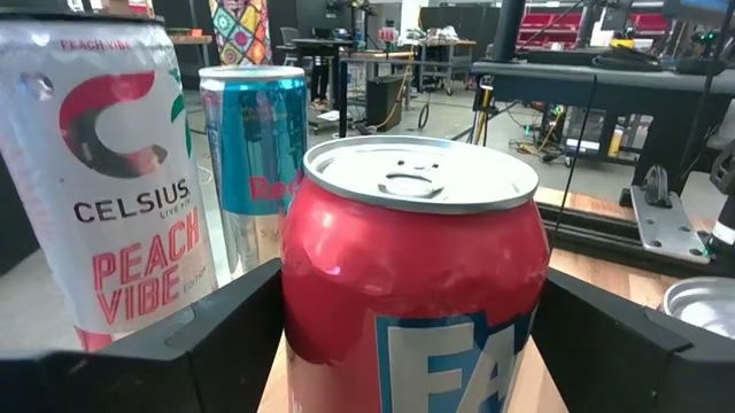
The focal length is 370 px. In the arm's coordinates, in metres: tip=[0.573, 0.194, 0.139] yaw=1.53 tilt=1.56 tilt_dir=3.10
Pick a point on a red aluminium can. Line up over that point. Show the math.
Red aluminium can: pixel (417, 247)
Spot straight below the gripper: (405, 274)
Offset right in the image ≈ -0.003 m
Offset up in the image ≈ -0.036 m, ignoring height (the point only appears above the landing spot because of the viewpoint)
Image right, in the arm's axes = (cos(yaw), sin(yaw)) = (cos(1.53), sin(1.53)) = (0.041, 0.999)
Image up, in the arm's axes = (-sin(yaw), cos(yaw)) = (-0.999, 0.041)
Move = offset right * image right + offset up * image up = -0.003 * (0.041, 0.999) + (-0.036) * (-0.999, 0.041) = (0.036, -0.004) m
Target = tip + move = (0.573, 0.194) + (0.036, -0.004) = (0.609, 0.190) m
Distance to move = sqrt(0.036^2 + (-0.004)^2) = 0.036 m
Lined up already (within 0.02 m)? 0.036 >= 0.02, so no
